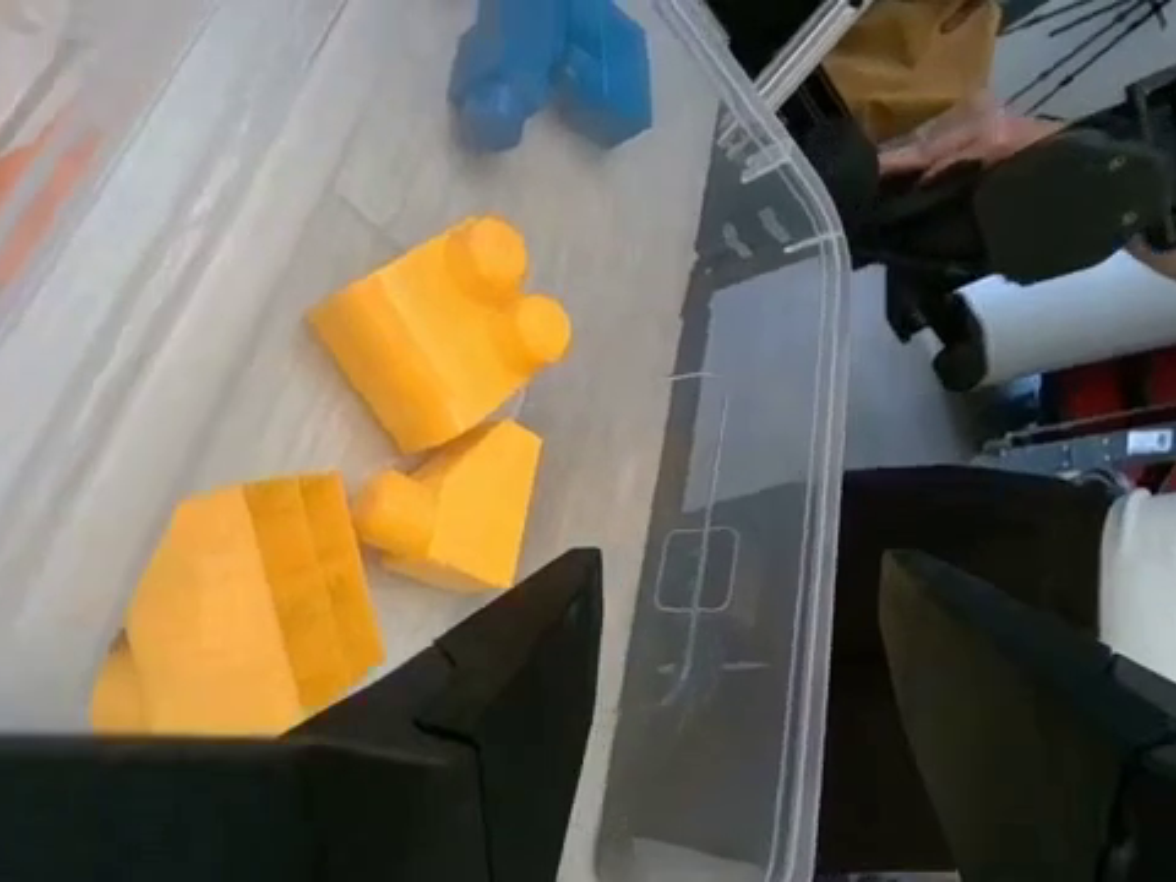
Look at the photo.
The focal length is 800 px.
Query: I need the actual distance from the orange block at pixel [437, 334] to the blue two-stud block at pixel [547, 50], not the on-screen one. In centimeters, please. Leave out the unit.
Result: 17.7
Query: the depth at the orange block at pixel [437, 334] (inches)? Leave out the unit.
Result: 11.1
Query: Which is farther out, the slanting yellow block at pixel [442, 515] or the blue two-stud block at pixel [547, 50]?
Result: blue two-stud block
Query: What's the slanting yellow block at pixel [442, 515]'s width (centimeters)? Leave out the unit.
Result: 6.0
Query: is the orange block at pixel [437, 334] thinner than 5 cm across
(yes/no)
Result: No.
